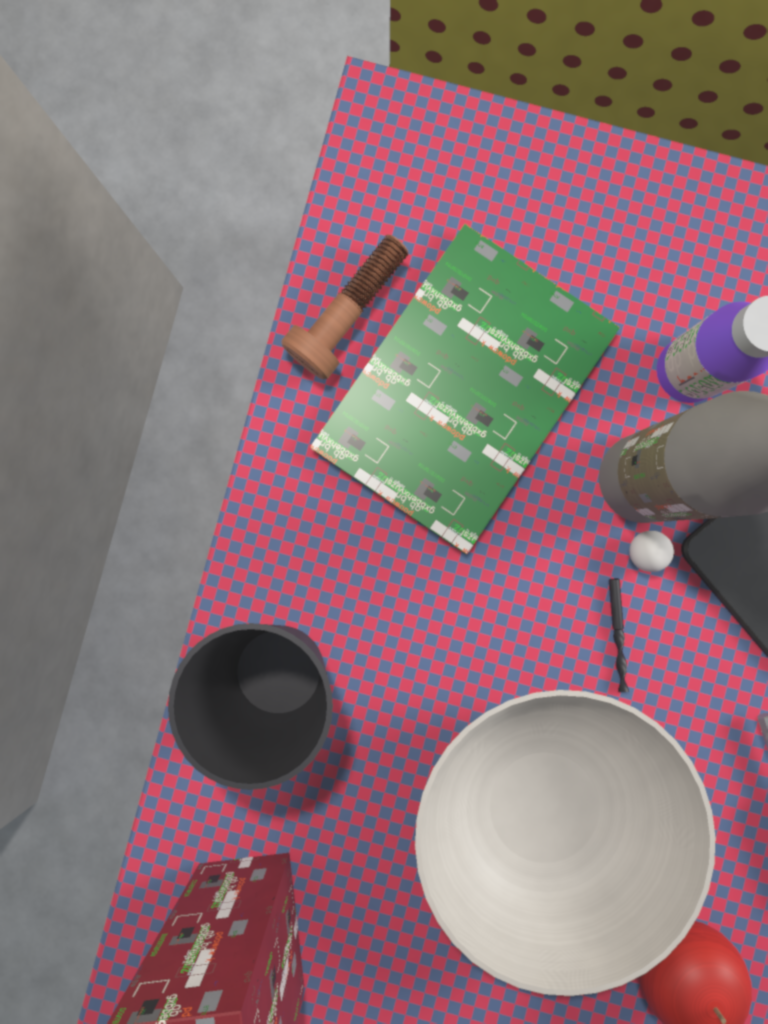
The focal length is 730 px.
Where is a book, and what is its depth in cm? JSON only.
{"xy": [465, 388], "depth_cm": 48.1}
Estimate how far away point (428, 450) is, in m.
0.48
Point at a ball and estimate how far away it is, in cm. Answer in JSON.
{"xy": [651, 551], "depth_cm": 46.2}
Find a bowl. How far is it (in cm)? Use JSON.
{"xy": [565, 842], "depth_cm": 47.6}
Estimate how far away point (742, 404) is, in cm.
33.2
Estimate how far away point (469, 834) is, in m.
0.47
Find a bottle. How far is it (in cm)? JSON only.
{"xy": [717, 352], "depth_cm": 41.4}
